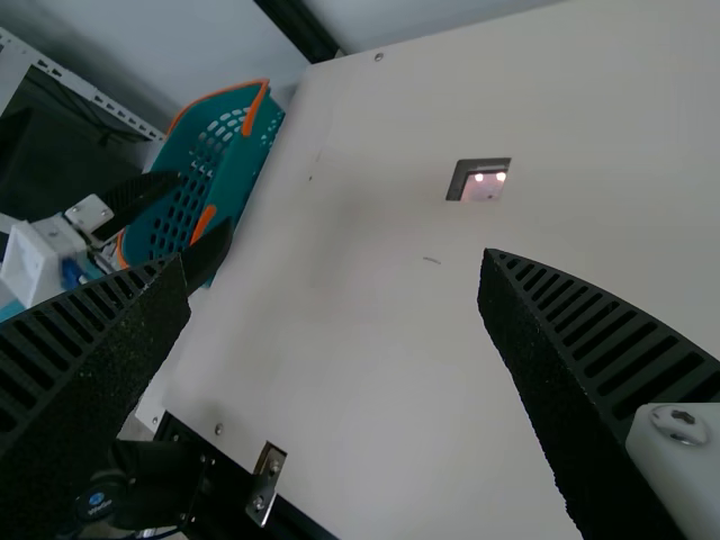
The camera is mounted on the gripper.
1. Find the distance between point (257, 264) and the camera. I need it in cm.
63.9
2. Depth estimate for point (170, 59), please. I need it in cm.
100.6
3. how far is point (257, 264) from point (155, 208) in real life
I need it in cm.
33.3
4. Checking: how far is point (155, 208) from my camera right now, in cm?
84.0
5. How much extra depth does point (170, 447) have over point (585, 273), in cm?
18.6
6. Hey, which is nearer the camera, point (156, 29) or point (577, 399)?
point (577, 399)
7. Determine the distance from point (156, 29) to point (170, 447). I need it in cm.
83.0
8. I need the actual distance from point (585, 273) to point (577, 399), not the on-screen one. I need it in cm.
33.1
